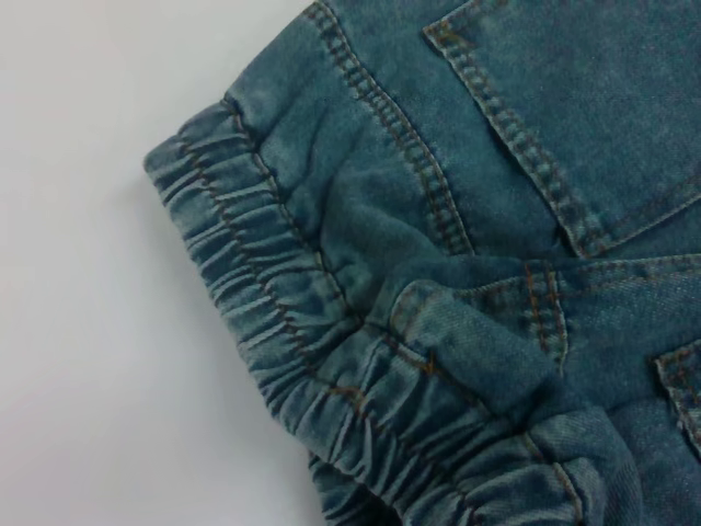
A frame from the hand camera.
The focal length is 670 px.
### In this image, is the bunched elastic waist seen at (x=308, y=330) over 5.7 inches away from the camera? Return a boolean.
true

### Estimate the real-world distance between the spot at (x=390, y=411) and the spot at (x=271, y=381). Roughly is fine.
2 inches

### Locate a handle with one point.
handle not found

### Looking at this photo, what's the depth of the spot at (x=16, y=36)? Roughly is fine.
12 inches

